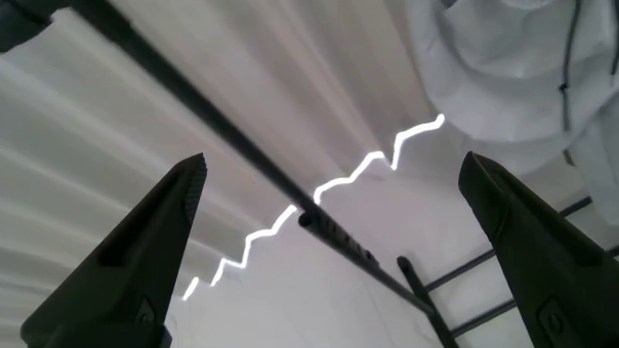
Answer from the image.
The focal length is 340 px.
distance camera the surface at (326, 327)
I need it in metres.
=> 1.192 metres
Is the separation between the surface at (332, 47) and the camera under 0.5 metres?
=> nope
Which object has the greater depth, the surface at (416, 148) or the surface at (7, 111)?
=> the surface at (416, 148)
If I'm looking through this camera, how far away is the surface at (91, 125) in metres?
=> 0.946 metres
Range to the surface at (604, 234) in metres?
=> 0.928 metres
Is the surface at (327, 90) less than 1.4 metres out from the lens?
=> yep
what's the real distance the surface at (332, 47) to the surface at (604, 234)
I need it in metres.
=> 0.939 metres
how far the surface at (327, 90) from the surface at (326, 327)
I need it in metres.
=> 0.835 metres
